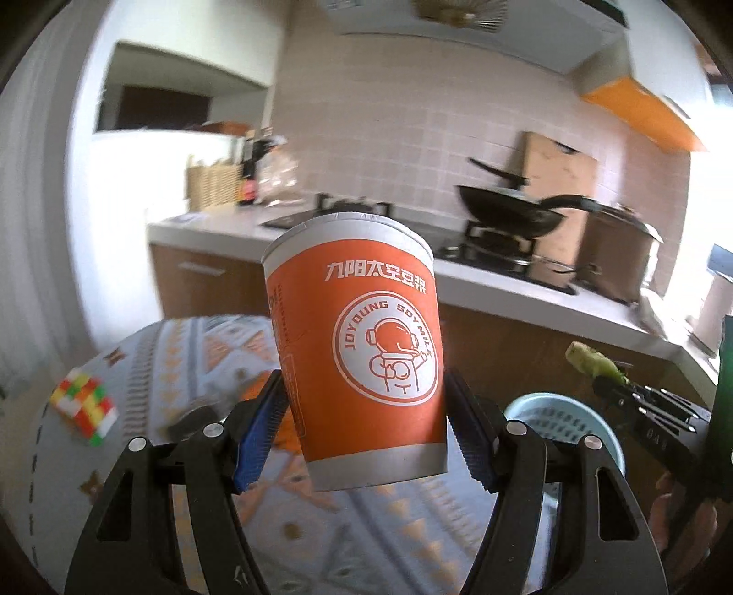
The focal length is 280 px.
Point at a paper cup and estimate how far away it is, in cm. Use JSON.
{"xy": [352, 296], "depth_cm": 9.2}
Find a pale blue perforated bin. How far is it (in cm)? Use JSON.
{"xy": [558, 418], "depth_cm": 44.1}
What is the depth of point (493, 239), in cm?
68.7
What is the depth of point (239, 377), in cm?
31.0
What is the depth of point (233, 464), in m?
0.061
